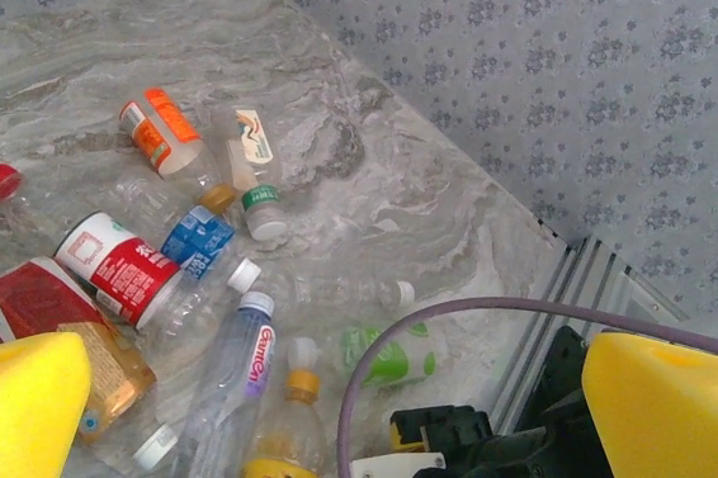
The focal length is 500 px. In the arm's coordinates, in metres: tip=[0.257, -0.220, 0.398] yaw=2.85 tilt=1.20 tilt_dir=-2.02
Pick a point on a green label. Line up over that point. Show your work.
Green label: at (264, 193)
Where the gripper would land: below the picture
Gap right in the picture ≈ 0.048 m
Gap up in the picture ≈ 0.304 m
Picture right, in the arm's axes = (cos(yaw), sin(yaw)) = (cos(2.85), sin(2.85)) = (-0.958, 0.287)
Picture up, in the arm's axes = (-sin(yaw), cos(yaw)) = (-0.287, -0.958)
Move = gap right × picture right + gap up × picture up = 0.048 × (-0.958, 0.287) + 0.304 × (-0.287, -0.958) = (-0.133, -0.277) m
Target = tip + move = (0.257, -0.220) + (-0.133, -0.277) = (0.124, -0.497) m
Distance to move = √((-0.133)² + (-0.277)²) = 0.307 m
Lined up before moving (within 0.02 m)? 0.307 ≥ 0.02, so no
